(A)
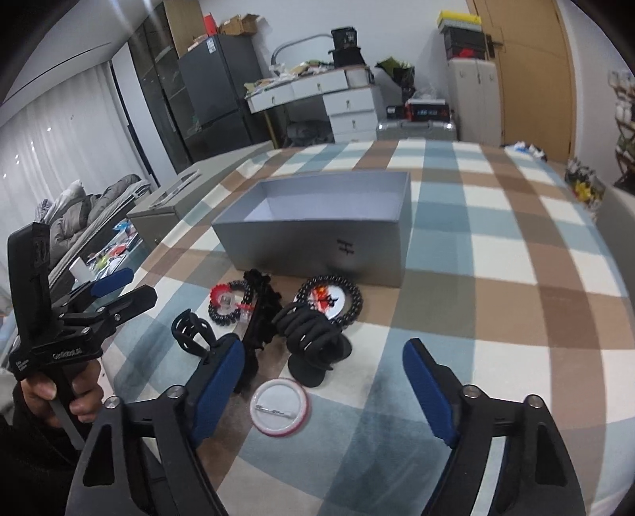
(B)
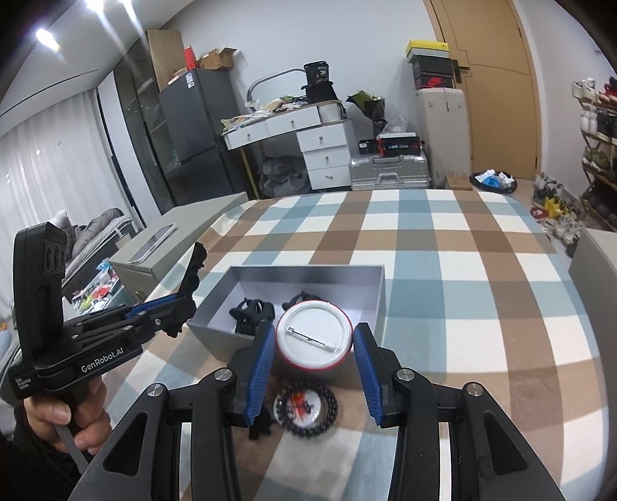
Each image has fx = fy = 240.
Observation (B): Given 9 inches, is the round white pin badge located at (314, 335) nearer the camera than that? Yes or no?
Yes
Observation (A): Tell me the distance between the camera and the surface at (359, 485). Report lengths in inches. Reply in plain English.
Looking through the camera, the surface at (359, 485) is about 3.9 inches away.
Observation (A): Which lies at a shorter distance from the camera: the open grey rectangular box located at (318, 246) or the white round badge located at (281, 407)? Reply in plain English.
Checking the open grey rectangular box located at (318, 246) against the white round badge located at (281, 407), the one with less depth is the white round badge.
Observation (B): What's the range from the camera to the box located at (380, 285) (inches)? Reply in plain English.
The distance from the camera to the box located at (380, 285) is 7.7 inches.
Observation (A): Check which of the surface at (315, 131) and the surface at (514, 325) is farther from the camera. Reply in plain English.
Comparing the surface at (514, 325) and the surface at (315, 131), the more distant object is the surface at (315, 131).
